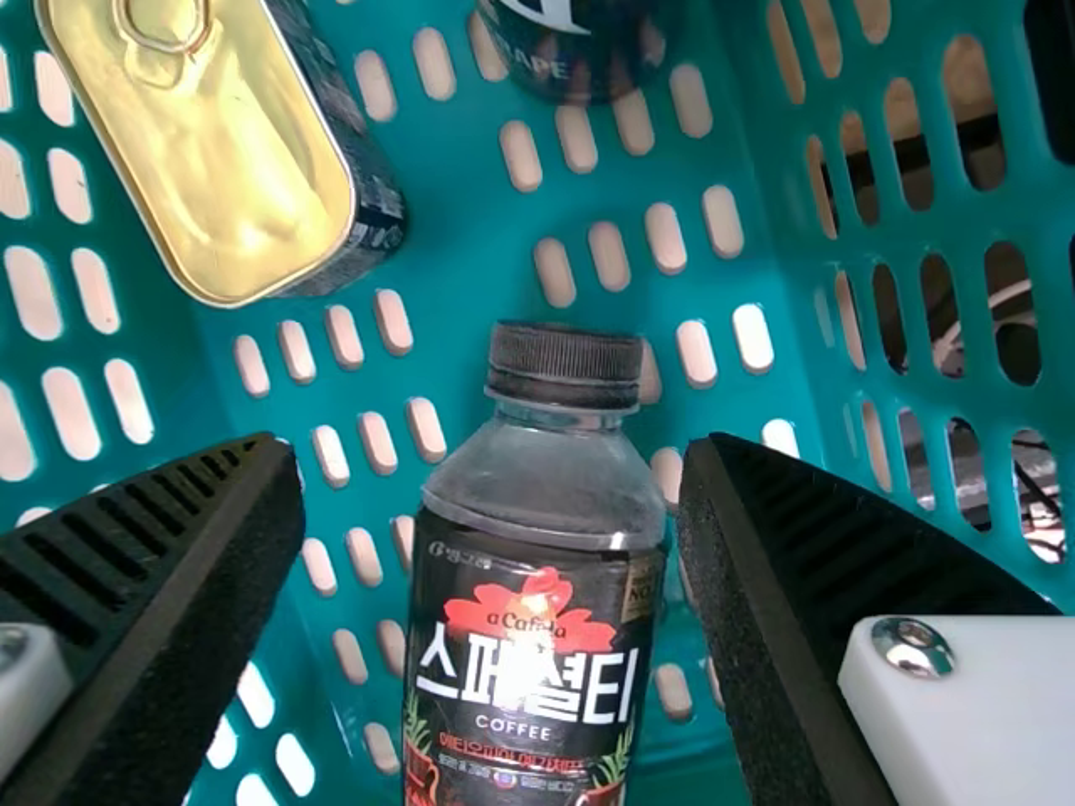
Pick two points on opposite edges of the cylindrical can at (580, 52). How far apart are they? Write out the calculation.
True size: about 4.5 cm
Edges: (499, 52), (665, 52)
Size in the image = 665 - 499 = 166 px
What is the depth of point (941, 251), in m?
0.12
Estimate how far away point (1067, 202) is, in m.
0.09
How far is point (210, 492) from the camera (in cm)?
10.1
